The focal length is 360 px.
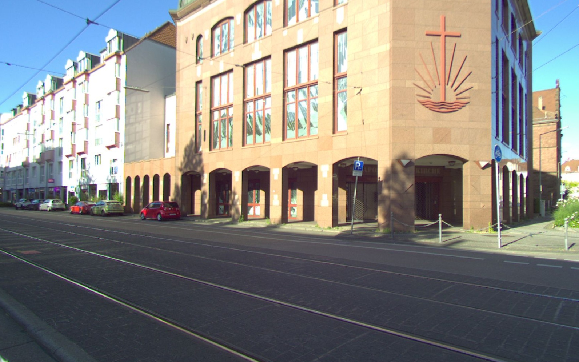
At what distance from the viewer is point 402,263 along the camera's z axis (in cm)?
1094

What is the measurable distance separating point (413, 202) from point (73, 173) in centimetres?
4355

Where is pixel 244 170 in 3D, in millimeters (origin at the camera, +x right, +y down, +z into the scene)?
(-2990, -667, 24120)

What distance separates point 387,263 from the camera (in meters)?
11.0

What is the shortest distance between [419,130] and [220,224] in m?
19.3

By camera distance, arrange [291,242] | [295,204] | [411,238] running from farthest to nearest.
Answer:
[295,204] > [291,242] > [411,238]

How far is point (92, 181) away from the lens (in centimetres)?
4159

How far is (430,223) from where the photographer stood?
25.2 m

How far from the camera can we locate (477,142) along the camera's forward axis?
1722 centimetres

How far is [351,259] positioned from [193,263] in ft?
16.6

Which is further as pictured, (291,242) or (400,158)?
(291,242)

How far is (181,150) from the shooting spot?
29443 mm

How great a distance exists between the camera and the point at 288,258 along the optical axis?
12117 millimetres

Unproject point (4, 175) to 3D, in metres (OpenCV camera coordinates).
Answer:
(-55.27, -0.98, 71.34)

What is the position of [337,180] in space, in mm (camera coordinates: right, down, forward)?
(2638, -3, 19750)

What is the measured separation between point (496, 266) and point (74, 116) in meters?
49.4

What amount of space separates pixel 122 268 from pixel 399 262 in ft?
26.4

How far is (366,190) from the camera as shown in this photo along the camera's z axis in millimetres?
25153

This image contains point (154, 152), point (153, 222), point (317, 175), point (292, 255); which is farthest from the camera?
point (154, 152)

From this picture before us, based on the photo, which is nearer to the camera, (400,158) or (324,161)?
(400,158)

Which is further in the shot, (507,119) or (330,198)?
(507,119)

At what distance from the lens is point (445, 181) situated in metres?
23.2

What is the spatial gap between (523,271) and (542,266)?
50.0 inches
